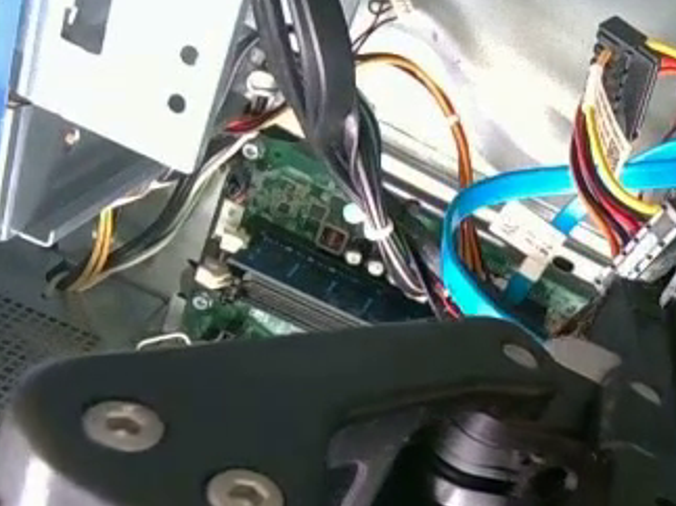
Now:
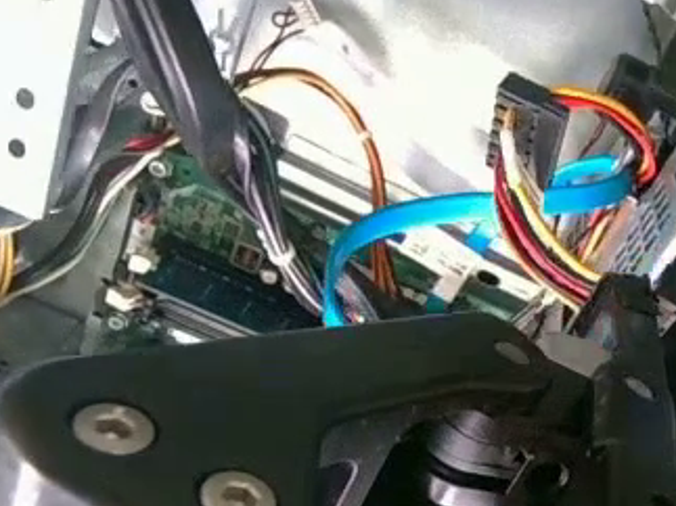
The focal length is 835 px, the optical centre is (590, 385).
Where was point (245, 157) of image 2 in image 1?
[354, 132]
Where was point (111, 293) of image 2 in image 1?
[201, 272]
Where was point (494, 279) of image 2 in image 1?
[569, 265]
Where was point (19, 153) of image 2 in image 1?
[179, 108]
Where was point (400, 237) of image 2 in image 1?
[487, 217]
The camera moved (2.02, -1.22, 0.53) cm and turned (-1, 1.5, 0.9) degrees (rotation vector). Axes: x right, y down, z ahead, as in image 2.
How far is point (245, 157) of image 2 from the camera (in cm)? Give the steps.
Same point in image 1: (354, 132)
Lens distortion: small
With the camera's turn undone = (354, 132) rotated by (1, -1.5, -0.9) degrees = (325, 118)
Disparity in x = 325 − 245 = 80 px
Pixels from centre = 325 − 590 = -265 px
Depth = (focal length × move right − pixels from centre × move ahead) ÷ disparity = (835 × 2.02 − (-265) × 0.53) ÷ 80 = (1686.7 − (-140.45)) ÷ 80 = 1827.15 ÷ 80 = 22.8 cm
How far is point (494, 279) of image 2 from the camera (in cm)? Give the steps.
Same point in image 1: (569, 265)
Lens distortion: small
With the camera's turn undone = (569, 265) rotated by (1, -1.5, -0.9) degrees = (545, 250)
Disparity in x = 545 − 494 = 51 px
Pixels from centre = 545 − 590 = -45 px
Depth = (focal length × move right − pixels from centre × move ahead) ÷ disparity = (835 × 2.02 − (-45) × 0.53) ÷ 51 = (1686.7 − (-23.85)) ÷ 51 = 1710.55 ÷ 51 = 33.5 cm
